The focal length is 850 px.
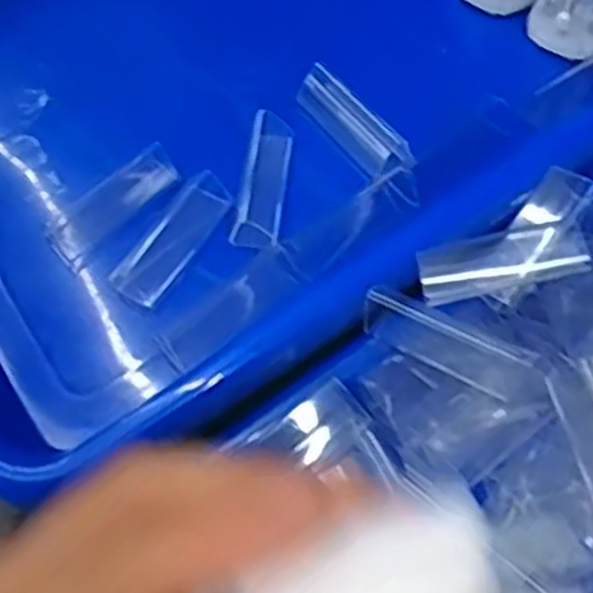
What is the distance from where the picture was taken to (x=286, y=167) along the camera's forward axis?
1.112 ft

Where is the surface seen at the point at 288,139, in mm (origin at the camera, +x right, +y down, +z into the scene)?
(-3, -65, 342)

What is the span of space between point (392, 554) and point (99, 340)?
0.17 metres

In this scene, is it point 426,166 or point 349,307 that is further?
point 426,166

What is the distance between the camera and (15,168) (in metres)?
0.34

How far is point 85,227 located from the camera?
33.2 centimetres

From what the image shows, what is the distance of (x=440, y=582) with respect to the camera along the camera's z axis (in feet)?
0.54

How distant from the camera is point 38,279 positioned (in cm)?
32.6

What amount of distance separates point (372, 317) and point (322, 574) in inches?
5.28

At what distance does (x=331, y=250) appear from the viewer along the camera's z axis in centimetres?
31.8

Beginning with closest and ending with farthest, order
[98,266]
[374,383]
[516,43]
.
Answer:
1. [374,383]
2. [98,266]
3. [516,43]

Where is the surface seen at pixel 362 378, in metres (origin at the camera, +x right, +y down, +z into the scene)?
(0.022, 0.027, 0.295)

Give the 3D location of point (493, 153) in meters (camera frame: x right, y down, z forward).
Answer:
(0.078, -0.057, 0.330)

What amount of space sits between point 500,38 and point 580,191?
114 mm

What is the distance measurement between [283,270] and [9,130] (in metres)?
0.13

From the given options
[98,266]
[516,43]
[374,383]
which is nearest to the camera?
[374,383]

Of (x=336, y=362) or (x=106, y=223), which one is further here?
(x=106, y=223)

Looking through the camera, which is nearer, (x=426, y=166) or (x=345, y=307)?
(x=345, y=307)

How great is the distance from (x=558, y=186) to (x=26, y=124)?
0.22 metres

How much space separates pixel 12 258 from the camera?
1.080 feet

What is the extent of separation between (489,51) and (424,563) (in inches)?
10.95

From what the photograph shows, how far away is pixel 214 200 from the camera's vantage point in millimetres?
326

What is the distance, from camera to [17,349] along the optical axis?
311 mm
